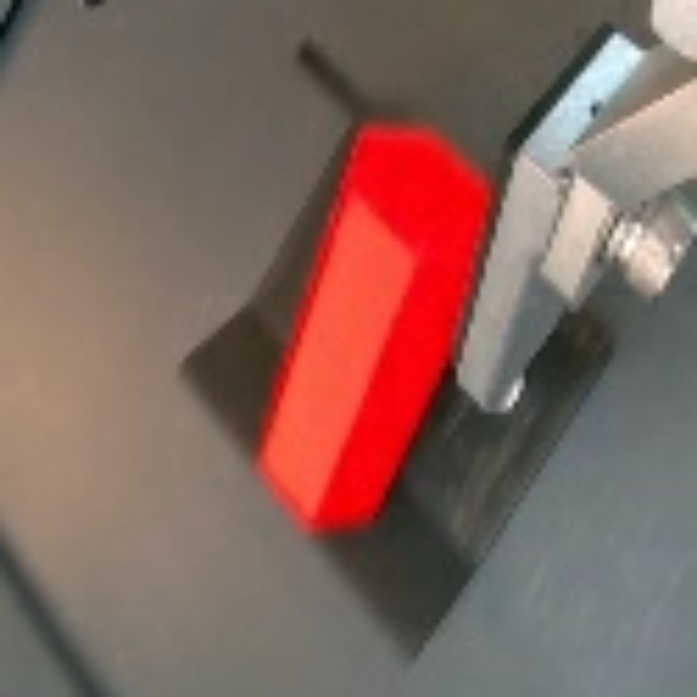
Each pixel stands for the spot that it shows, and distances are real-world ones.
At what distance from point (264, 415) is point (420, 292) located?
0.330 ft

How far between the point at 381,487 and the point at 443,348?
0.181 ft

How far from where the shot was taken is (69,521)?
0.39m

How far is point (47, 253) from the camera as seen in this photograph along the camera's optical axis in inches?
15.65

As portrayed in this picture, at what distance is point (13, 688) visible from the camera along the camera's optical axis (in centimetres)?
36.7

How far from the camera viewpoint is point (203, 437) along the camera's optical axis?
0.37 m

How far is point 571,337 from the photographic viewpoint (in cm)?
31.9

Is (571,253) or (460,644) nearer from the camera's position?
(571,253)

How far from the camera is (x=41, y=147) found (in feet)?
1.31

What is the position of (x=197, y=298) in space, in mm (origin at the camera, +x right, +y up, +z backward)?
(-66, 16, -374)

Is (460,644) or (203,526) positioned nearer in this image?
(460,644)

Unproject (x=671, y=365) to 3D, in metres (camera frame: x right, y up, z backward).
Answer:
(0.112, -0.004, -0.320)

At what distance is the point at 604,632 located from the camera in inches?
12.74

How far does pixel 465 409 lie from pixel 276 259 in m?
0.09

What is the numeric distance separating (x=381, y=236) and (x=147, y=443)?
171mm

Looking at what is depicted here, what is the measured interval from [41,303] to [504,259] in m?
0.32

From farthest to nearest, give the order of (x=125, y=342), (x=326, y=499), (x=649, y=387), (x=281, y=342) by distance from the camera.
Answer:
(x=125, y=342)
(x=281, y=342)
(x=649, y=387)
(x=326, y=499)

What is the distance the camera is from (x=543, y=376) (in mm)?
326

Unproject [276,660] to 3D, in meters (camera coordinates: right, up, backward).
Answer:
(-0.030, -0.095, -0.358)

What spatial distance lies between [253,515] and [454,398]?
0.303ft

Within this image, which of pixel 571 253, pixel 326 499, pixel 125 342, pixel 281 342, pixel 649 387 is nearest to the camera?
pixel 571 253

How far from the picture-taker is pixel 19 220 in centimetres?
40.3

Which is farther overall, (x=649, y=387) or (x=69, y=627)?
(x=69, y=627)
